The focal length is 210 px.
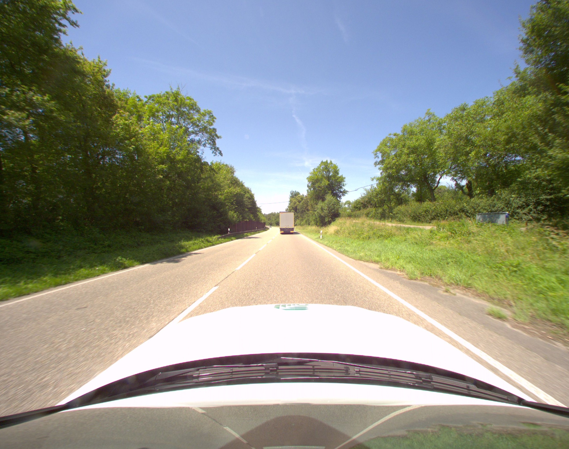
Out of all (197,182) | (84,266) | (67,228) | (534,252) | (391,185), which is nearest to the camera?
(534,252)

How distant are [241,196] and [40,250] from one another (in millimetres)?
42275

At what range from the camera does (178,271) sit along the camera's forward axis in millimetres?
7392

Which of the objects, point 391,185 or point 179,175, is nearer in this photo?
point 179,175

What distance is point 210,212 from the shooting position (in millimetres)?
31072

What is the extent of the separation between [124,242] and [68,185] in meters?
3.73

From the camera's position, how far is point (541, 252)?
574 centimetres

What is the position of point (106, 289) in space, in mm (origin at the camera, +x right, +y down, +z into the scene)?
(-4489, 1624, 5256)

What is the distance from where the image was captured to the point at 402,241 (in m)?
10.3

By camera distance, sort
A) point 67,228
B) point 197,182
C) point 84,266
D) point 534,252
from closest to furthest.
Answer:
point 534,252, point 84,266, point 67,228, point 197,182

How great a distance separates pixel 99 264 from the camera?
780 cm

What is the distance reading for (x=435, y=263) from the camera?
6544 millimetres

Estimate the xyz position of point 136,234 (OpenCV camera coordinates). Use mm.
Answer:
(-10197, 774, 14289)

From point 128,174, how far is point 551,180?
63.6 feet

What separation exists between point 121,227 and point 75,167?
4.59m

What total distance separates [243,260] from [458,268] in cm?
759

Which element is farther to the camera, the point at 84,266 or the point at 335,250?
the point at 335,250

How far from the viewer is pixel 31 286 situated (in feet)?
17.5

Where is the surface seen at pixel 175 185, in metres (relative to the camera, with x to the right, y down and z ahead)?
(-12.44, -4.05, 23.35)

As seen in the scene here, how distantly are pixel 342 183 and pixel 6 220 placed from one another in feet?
155

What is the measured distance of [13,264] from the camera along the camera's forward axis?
7.13m

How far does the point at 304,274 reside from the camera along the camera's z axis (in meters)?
6.65

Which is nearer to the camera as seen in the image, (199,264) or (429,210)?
(199,264)
